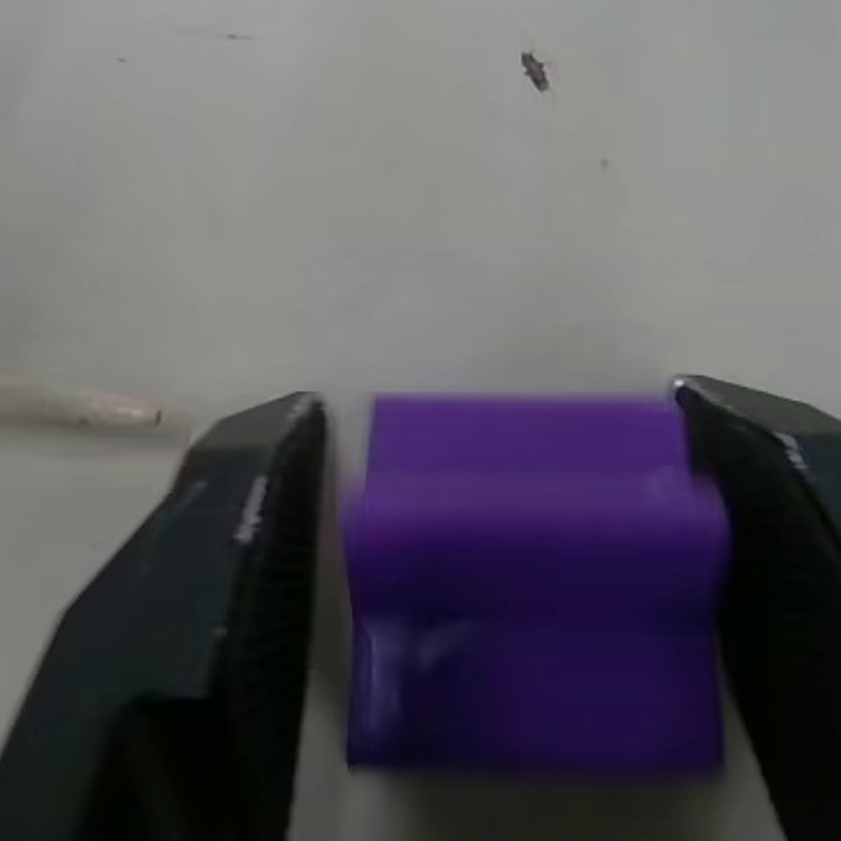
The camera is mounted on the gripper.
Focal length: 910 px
Operator: How wide is the purple block at (531, 580), for grasping purposes? Answer in a sentence.
Robot: I'd say 31 millimeters.
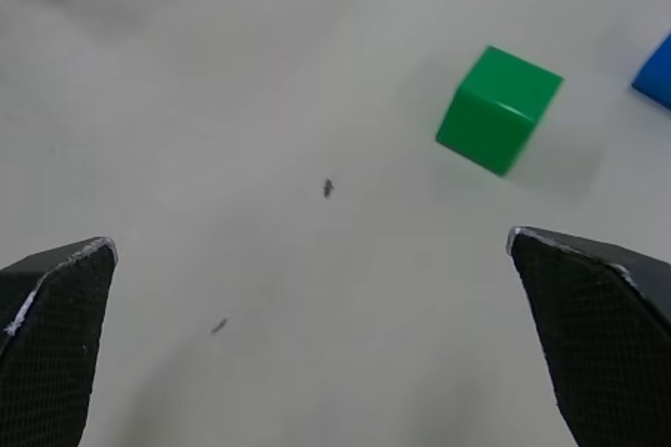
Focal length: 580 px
Operator: How wide is the green block at (496, 107), for grasping purposes? Answer in a sentence.
Robot: I'd say 29 millimeters.
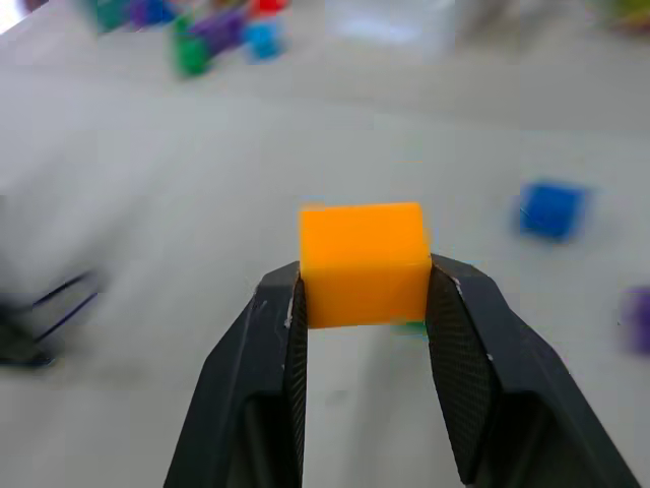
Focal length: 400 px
Operator: How wide is the yellow-orange block at (363, 262), for grasping purposes? Answer in a sentence.
Robot: I'd say 29 millimeters.
